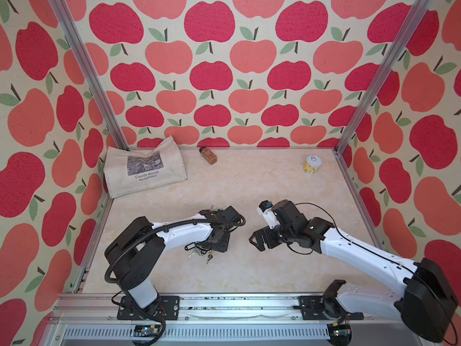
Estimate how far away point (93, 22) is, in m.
0.823
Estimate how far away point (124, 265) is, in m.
0.455
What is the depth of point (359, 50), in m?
0.889
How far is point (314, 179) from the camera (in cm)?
110.7
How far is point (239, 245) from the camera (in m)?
0.896
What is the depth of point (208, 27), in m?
0.848
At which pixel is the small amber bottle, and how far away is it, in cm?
(208, 154), 116.2 cm
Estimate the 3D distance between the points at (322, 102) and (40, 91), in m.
1.108
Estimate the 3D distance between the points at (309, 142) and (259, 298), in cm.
84.3
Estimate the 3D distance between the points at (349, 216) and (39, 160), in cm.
117.3
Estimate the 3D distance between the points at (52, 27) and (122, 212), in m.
0.722
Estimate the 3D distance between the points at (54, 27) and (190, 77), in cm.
49.1
